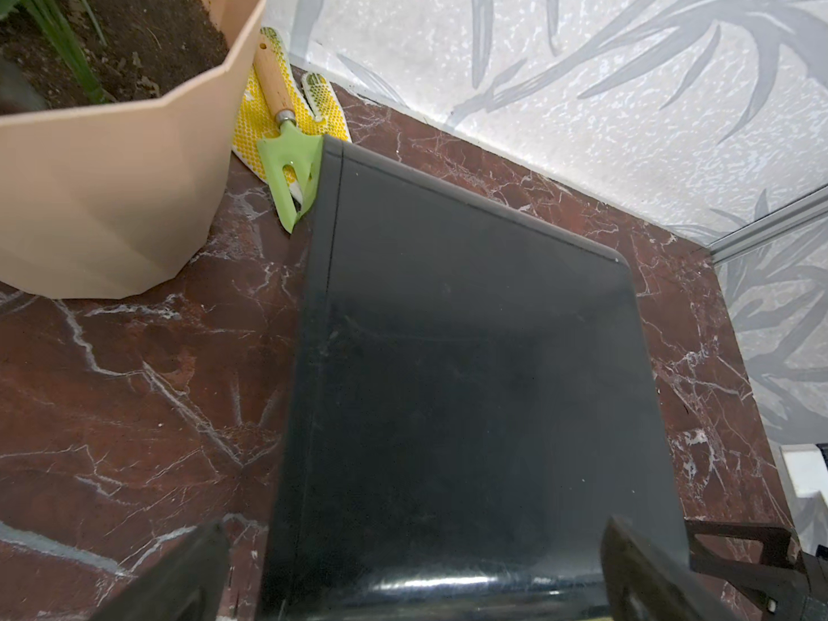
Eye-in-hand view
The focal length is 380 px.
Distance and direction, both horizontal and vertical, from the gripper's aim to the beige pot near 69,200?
left by 13.5cm, up by 6.1cm
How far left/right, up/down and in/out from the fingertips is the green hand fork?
left by 11.1cm, up by 6.2cm, forward by 32.2cm
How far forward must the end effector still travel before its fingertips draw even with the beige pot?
9.2cm
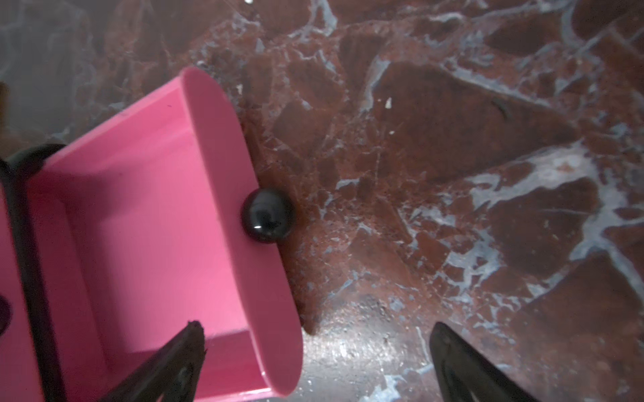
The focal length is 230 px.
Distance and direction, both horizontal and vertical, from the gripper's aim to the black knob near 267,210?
left by 2.6cm, up by 3.1cm
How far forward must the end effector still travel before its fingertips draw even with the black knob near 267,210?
4.2cm
